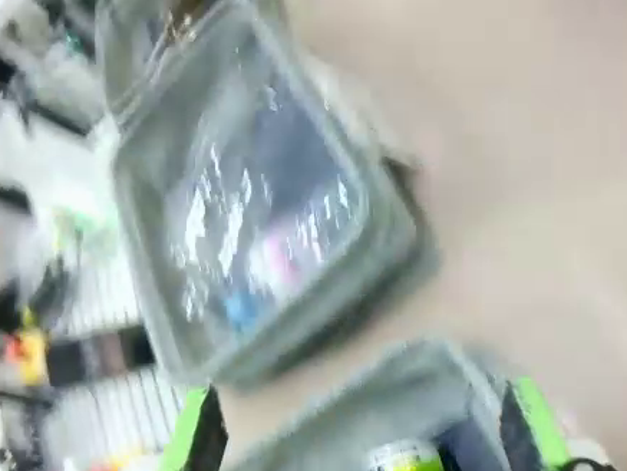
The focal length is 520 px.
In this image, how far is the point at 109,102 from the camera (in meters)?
0.604

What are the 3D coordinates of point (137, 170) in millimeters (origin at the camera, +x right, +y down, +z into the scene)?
(-193, -72, 547)

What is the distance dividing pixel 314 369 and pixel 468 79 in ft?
0.900

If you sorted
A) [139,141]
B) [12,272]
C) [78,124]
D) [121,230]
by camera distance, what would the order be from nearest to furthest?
[121,230] → [139,141] → [12,272] → [78,124]

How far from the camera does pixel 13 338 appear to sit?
2.727 feet

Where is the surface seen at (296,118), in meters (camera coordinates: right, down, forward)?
(-0.017, -0.114, 0.502)

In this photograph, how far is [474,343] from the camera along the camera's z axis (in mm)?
348

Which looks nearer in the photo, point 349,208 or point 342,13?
point 349,208

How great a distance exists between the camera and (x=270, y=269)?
0.396 m

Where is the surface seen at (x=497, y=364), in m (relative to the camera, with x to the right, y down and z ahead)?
(0.125, 0.088, 0.335)

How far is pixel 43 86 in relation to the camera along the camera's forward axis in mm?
2143

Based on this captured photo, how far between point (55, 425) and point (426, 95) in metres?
0.834

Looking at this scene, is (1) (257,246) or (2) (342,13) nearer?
(1) (257,246)

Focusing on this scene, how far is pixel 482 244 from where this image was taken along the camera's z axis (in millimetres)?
368

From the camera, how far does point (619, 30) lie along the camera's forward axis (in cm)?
35.3

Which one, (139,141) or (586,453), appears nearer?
(586,453)

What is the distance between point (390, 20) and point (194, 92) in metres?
0.216

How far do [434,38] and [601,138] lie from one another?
0.611ft

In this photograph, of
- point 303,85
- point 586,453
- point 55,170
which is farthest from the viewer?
point 55,170

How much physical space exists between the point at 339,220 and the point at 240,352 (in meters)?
0.115

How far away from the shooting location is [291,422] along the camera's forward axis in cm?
31.0

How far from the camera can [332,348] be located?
0.411 meters

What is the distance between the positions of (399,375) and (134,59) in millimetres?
618
